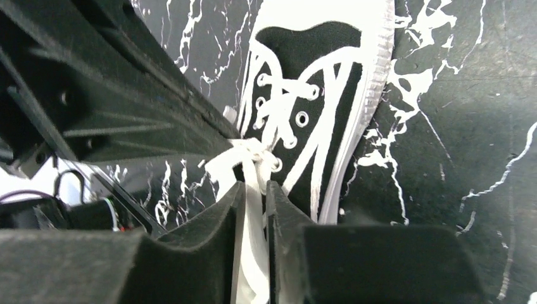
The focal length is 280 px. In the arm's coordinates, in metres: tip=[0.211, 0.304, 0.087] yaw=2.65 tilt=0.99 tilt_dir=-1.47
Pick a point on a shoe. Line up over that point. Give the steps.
Shoe: pixel (319, 55)
Spot straight below the gripper: (255, 187)
Error right in the picture ≈ 0.022 m
Error up in the picture ≈ 0.072 m
Picture right, in the arm's axes = (cos(yaw), sin(yaw)) = (cos(2.65), sin(2.65)) = (-0.882, 0.472)
Picture up, in the arm's axes = (-sin(yaw), cos(yaw)) = (-0.472, -0.882)
Move = error right · picture right + error up · picture up = 0.022 · (-0.882, 0.472) + 0.072 · (-0.472, -0.882) = (-0.053, -0.053) m
Target = tip + move = (0.211, 0.304) + (-0.053, -0.053) = (0.158, 0.251) m
Length of the move = √((-0.053)² + (-0.053)²) = 0.075 m
Lined up before the move (within 0.02 m)? 0.075 ≥ 0.02, so no
